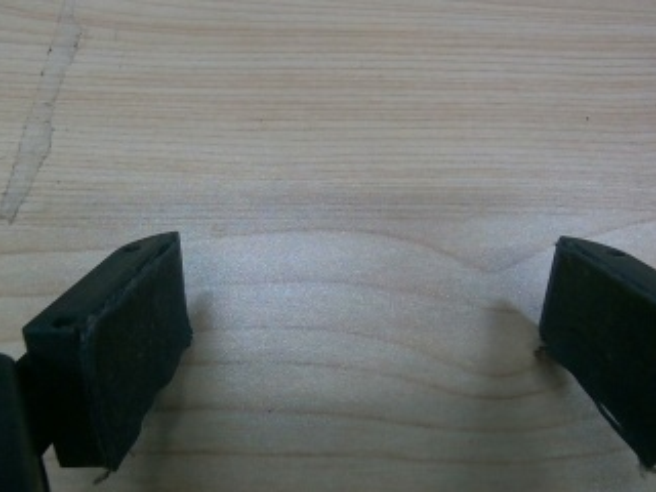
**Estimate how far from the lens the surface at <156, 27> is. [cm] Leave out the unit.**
15.2

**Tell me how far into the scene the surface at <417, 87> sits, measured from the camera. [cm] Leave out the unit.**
14.0

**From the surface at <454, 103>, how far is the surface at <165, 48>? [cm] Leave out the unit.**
9.6

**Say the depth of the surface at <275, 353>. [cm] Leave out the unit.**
10.4

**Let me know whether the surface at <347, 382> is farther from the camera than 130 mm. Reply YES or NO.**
NO

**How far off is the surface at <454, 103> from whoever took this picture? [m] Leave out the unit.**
0.137

